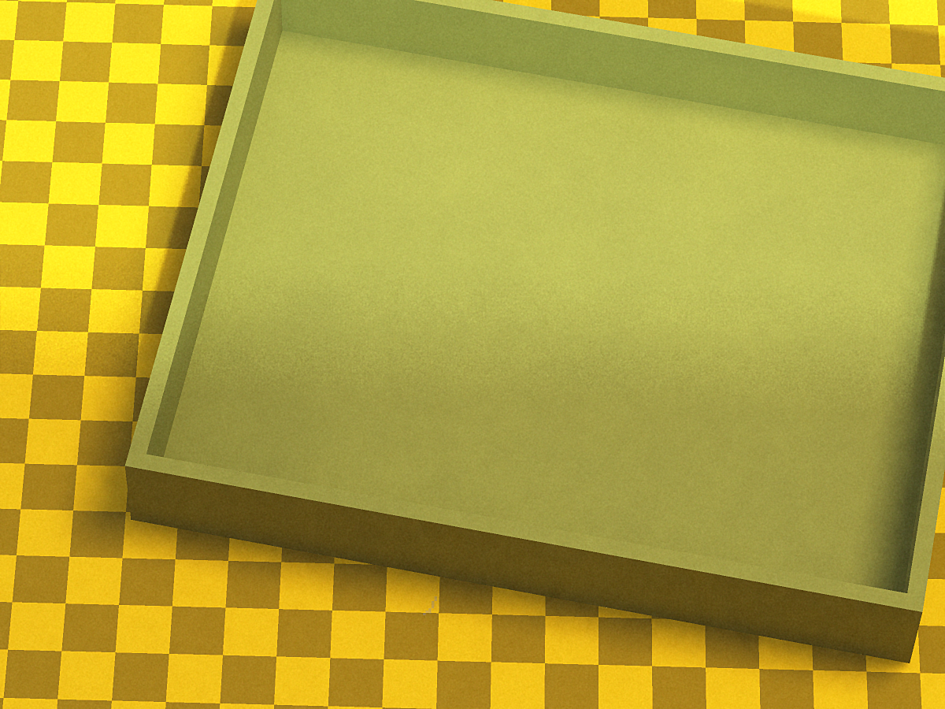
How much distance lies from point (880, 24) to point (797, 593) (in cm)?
18.4

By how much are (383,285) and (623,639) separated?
11.1cm

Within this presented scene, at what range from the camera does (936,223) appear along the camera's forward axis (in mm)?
973

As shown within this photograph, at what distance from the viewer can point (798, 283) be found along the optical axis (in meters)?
0.963

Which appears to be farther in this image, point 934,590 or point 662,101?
point 662,101

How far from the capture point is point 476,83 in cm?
99.3

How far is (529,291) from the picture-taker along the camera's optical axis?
960 mm

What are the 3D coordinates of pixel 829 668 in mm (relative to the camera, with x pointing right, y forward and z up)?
(83, 911, -73)

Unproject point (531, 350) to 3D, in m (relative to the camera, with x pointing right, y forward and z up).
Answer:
(0.014, 0.951, 0.001)

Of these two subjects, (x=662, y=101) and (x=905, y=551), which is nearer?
(x=905, y=551)

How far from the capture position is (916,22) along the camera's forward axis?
101.0cm

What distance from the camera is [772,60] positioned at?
38.22 inches

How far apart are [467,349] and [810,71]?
0.112m

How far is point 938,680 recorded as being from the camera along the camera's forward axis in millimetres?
910

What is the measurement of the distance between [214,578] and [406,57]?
0.511 ft

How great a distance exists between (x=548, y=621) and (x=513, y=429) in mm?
51

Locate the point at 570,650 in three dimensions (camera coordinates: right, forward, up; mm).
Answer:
(23, 912, -69)

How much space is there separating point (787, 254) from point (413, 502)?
4.59 inches

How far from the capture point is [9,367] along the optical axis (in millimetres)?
949

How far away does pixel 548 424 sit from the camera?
0.941 m
